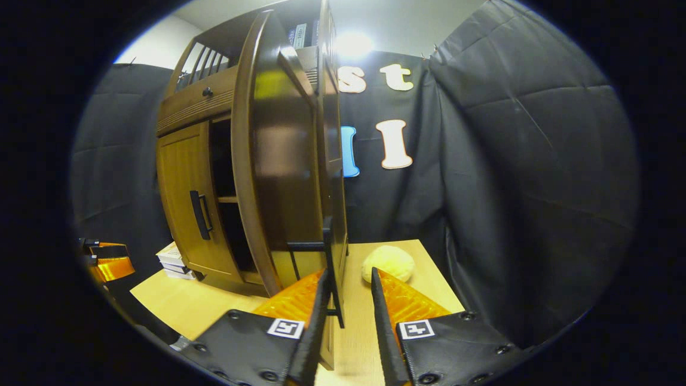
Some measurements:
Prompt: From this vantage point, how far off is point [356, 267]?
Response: Roughly 0.673 metres from the viewpoint.

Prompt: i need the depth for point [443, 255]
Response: Depth: 0.938 metres.

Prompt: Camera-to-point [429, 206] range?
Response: Looks like 1.007 metres.

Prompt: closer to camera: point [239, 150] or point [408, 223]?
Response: Going with point [239, 150].

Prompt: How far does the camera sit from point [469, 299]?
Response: That's 0.636 metres.

